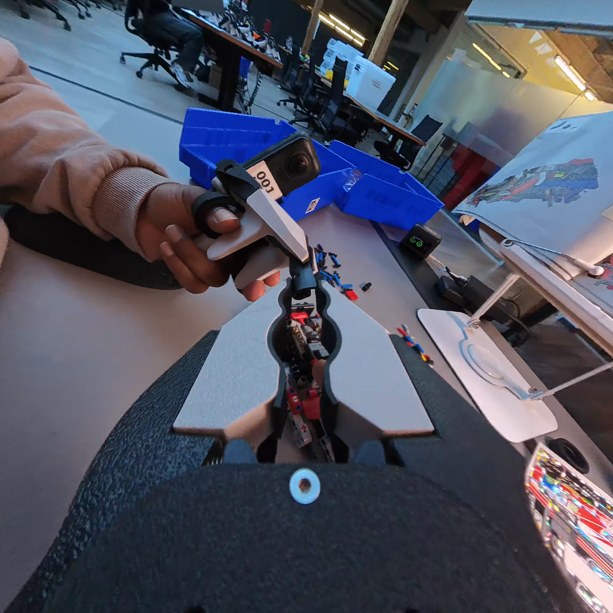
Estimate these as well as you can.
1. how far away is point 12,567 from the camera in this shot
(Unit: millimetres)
129 millimetres.
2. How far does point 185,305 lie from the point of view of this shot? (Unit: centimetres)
27.4 centimetres.
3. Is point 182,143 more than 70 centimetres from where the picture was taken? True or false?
False.
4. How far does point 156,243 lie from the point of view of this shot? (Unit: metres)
0.233 metres.
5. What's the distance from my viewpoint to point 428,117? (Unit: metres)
3.543 metres.
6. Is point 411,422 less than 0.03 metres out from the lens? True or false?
False.
